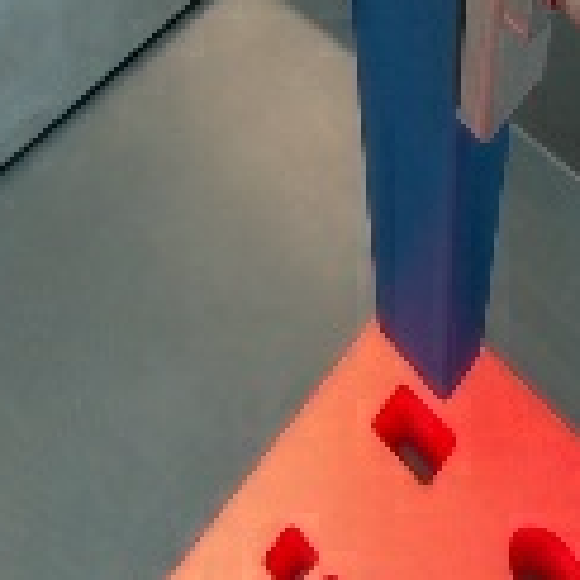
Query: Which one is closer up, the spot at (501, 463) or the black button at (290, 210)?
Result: not found
Query: Locate the bar and estimate the distance from the camera (inches).
Result: (430, 183), 6.5 inches
